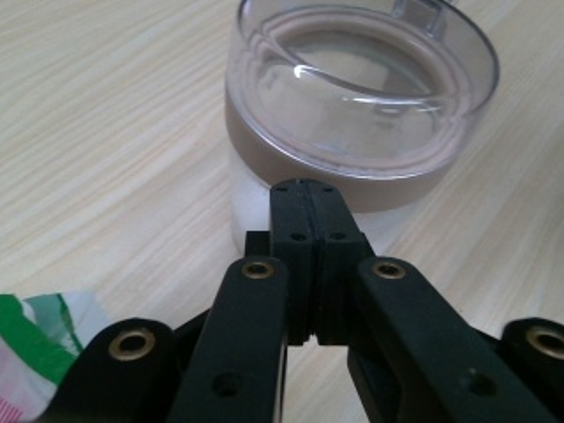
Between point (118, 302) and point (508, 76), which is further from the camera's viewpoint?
point (508, 76)

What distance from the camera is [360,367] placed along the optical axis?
0.253 feet

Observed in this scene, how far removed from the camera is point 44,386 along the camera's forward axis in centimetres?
10.6

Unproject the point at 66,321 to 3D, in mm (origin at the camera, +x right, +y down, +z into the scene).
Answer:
(-70, 36, 122)

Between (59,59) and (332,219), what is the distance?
0.25 metres

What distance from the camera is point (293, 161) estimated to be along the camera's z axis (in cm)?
12.2

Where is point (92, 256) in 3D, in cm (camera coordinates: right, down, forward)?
(-9.1, 2.2, 18.2)

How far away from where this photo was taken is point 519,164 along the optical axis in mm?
237

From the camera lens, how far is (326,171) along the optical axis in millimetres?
120

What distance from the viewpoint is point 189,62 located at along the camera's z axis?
0.26 meters

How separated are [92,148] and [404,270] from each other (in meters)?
0.20

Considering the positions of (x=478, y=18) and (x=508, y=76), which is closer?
(x=508, y=76)

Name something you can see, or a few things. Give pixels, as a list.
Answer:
- cup (360, 97)

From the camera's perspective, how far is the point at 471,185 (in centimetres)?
22.5

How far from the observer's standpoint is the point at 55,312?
0.419 feet

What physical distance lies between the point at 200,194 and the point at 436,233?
0.13 meters

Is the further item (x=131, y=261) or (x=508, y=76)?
(x=508, y=76)

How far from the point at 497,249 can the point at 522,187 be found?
0.05 m
